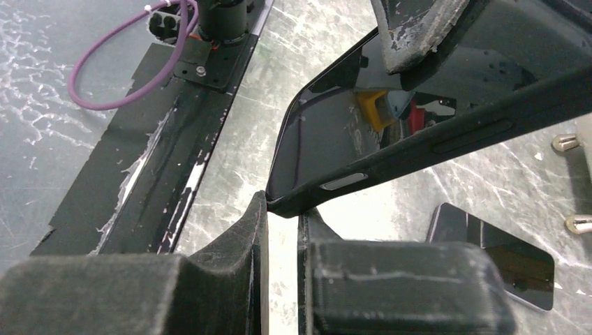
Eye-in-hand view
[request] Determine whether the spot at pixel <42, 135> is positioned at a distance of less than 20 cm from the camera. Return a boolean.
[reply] False
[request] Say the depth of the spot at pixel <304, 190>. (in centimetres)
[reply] 11 cm
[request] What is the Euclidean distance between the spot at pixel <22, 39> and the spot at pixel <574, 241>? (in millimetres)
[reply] 737 mm
